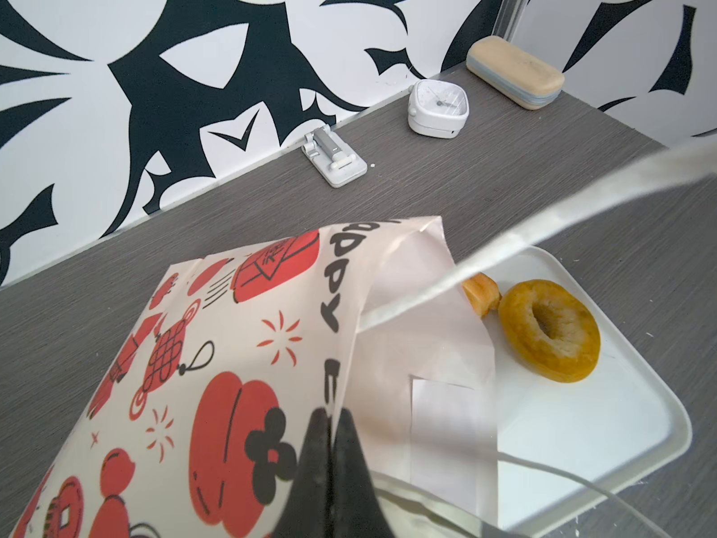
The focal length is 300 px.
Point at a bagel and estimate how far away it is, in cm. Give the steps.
Position in the image: (548, 323)
Endpoints: (522, 359), (580, 301)
Apparent size = sqrt((580 - 522)**2 + (359 - 301)**2) = 82 px
Actual size ~ 8.3 cm
Depth = focal length * actual size / apparent size = 300 * 8.3 / 82 = 30.4 cm
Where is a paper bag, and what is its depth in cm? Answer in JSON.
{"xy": [178, 458], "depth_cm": 13.4}
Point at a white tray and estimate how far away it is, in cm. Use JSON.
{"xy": [608, 427], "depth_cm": 28.5}
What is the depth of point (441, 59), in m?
0.611
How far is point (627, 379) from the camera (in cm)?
30.5
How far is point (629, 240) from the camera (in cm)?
38.8
